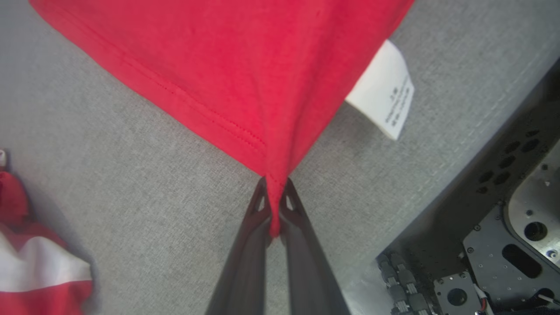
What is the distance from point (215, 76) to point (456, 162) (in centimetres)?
14.2

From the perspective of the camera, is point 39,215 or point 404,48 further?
point 39,215

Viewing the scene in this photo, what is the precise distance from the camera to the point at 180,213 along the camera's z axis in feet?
0.456

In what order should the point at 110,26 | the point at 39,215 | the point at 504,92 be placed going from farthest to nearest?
1. the point at 39,215
2. the point at 110,26
3. the point at 504,92

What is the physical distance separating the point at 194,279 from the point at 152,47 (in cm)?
15.0

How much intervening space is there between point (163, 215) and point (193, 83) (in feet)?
0.285

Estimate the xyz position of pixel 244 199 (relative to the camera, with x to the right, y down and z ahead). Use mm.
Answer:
(-21, 20, 131)

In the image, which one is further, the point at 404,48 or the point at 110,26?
the point at 110,26

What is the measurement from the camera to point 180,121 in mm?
133

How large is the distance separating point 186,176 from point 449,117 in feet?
0.509

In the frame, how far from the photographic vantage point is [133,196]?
0.143 meters

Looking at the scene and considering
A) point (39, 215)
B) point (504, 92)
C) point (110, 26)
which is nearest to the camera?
point (504, 92)

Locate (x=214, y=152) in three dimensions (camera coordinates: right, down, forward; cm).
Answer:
(-3.9, -0.9, 13.1)

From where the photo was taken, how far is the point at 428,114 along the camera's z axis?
11.3 cm

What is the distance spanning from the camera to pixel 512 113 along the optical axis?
10.7 centimetres

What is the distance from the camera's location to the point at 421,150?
11.6 centimetres

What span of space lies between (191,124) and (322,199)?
0.298 feet

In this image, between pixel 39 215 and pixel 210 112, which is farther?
pixel 39 215

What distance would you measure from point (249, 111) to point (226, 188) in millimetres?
48

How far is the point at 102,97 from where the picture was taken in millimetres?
143

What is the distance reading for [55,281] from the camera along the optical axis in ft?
0.443

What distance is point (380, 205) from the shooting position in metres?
0.122

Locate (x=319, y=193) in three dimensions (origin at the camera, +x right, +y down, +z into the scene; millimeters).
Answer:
(24, 15, 126)
